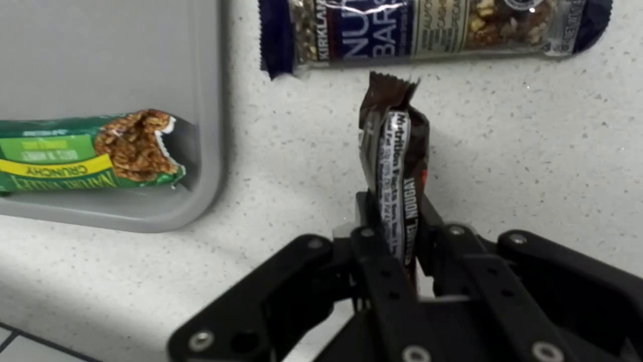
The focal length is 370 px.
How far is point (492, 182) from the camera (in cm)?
21.9
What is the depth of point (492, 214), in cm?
22.9
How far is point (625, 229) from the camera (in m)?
0.226
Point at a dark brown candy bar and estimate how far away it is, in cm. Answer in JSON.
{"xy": [394, 124], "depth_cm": 12.8}
